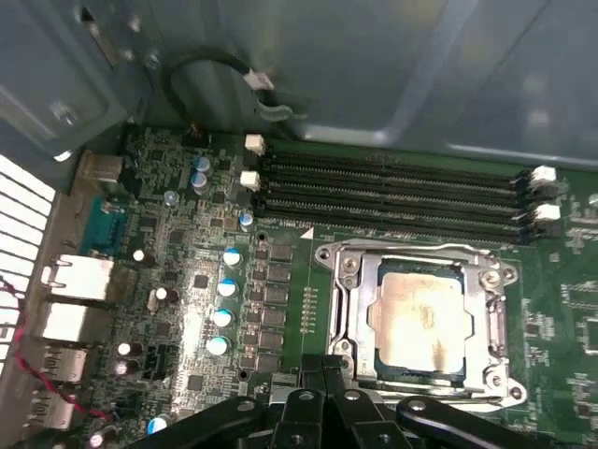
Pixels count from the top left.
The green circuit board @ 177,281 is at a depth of 18.1 cm.
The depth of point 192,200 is 19.3 cm.
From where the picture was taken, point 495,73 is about 14.5 cm away.
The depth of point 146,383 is 16.6 cm.
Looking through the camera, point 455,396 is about 16.4 cm away.
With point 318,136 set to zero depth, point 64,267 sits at -5.3 cm.
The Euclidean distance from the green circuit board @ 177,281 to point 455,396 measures 13.9 cm.
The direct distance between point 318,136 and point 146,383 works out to 15.0 cm.
